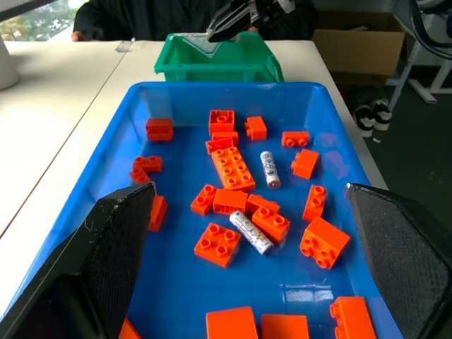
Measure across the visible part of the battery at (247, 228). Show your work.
Actual size: about 4.5 cm
Edges: (232, 213), (269, 251)
Apparent size = sqrt((269 - 232)^2 + (251 - 213)^2) = 53 px
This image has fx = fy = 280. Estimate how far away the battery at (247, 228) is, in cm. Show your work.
Depth = focal length * actual size / apparent size = 280 * 4.5 / 53 = 23.8 cm
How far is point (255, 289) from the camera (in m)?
0.21
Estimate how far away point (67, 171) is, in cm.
30.5
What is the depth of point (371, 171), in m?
0.30
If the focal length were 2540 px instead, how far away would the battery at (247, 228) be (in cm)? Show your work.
Depth = focal length * actual size / apparent size = 2540 * 4.5 / 53 = 215.7 cm
